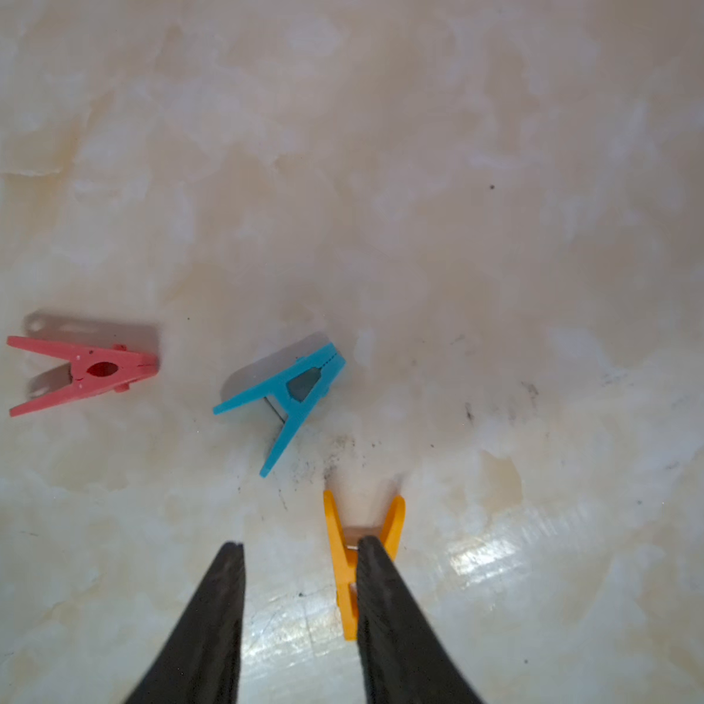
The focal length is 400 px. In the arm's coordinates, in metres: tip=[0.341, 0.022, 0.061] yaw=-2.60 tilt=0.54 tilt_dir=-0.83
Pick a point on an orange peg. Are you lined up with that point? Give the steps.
Orange peg: at (337, 549)
Spot straight below the gripper: (321, 498)
Error right in the image ≈ 0.007 m
Error up in the image ≈ -0.016 m
Image right, in the arm's axes = (cos(yaw), sin(yaw)) = (cos(-2.60), sin(-2.60)) = (-0.857, -0.516)
Image up, in the arm's axes = (-sin(yaw), cos(yaw)) = (0.516, -0.857)
Move = error right × image right + error up × image up = 0.007 × (-0.857, -0.516) + (-0.016) × (0.516, -0.857) = (-0.014, 0.010) m
Target = tip + move = (0.341, 0.022) + (-0.014, 0.010) = (0.327, 0.032) m
Distance to move = √((-0.014)² + 0.010²) = 0.017 m
Lined up (within 0.02 m)? 0.017 < 0.02, so yes
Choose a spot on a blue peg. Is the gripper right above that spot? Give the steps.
Blue peg: at (323, 366)
Spot straight below the gripper: (321, 498)
Error right in the image ≈ 0.001 m
Error up in the image ≈ 0.046 m
Image right, in the arm's axes = (cos(yaw), sin(yaw)) = (cos(-2.60), sin(-2.60)) = (-0.857, -0.516)
Image up, in the arm's axes = (-sin(yaw), cos(yaw)) = (0.516, -0.857)
Move = error right × image right + error up × image up = 0.001 × (-0.857, -0.516) + 0.046 × (0.516, -0.857) = (0.023, -0.040) m
Target = tip + move = (0.341, 0.022) + (0.023, -0.040) = (0.364, -0.018) m
Distance to move = √(0.023² + (-0.040)²) = 0.046 m
Lined up (within 0.02 m)? 0.046 ≥ 0.02, so no
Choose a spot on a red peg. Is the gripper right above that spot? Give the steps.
Red peg: at (129, 368)
Spot straight below the gripper: (321, 498)
Error right in the image ≈ -0.070 m
Error up in the image ≈ 0.045 m
Image right, in the arm's axes = (cos(yaw), sin(yaw)) = (cos(-2.60), sin(-2.60)) = (-0.857, -0.516)
Image up, in the arm's axes = (-sin(yaw), cos(yaw)) = (0.516, -0.857)
Move = error right × image right + error up × image up = -0.070 × (-0.857, -0.516) + 0.045 × (0.516, -0.857) = (0.083, -0.002) m
Target = tip + move = (0.341, 0.022) + (0.083, -0.002) = (0.424, 0.020) m
Distance to move = √(0.083² + (-0.002)²) = 0.083 m
Lined up (within 0.02 m)? 0.083 ≥ 0.02, so no
